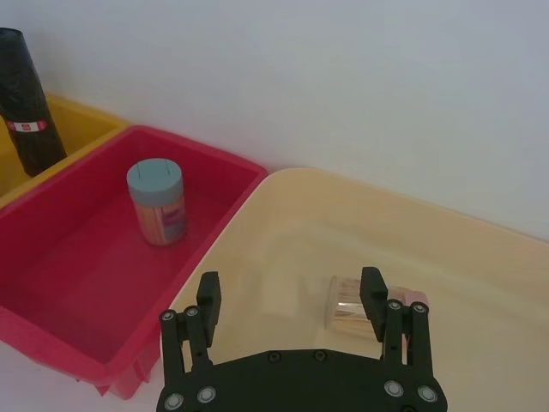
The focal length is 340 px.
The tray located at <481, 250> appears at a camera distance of 13.1 inches.
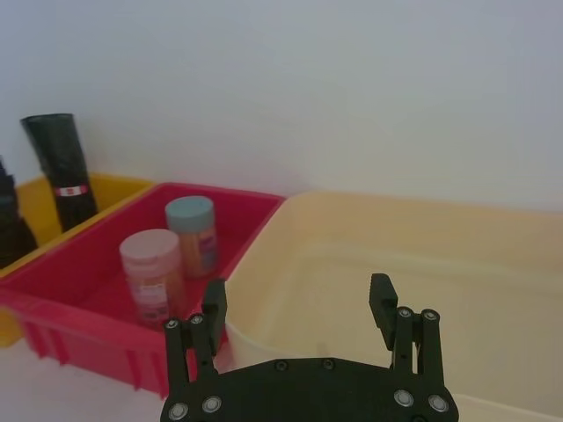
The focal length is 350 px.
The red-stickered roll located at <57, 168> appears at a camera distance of 15.6 inches.
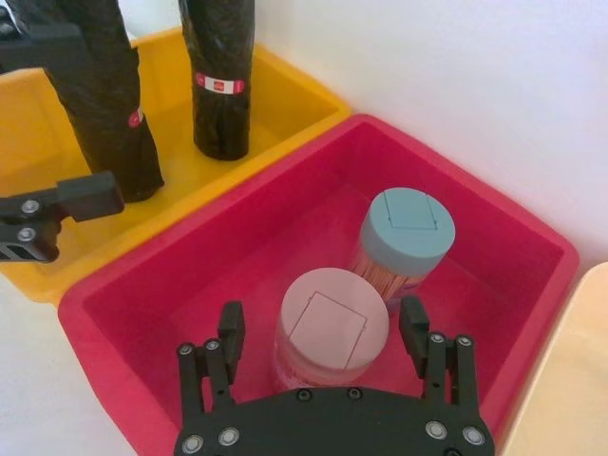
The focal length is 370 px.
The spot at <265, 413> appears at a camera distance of 4.1 inches.
